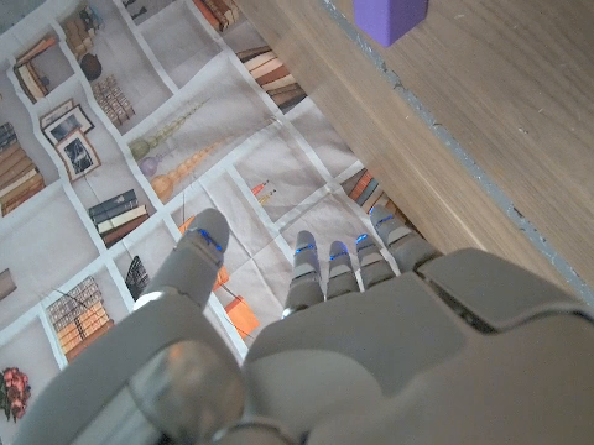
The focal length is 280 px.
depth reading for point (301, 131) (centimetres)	59.5
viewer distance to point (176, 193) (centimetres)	61.4
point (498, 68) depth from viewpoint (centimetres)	17.9
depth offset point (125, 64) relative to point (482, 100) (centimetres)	51.3
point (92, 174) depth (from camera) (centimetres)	66.7
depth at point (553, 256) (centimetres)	22.9
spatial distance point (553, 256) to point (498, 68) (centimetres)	16.8
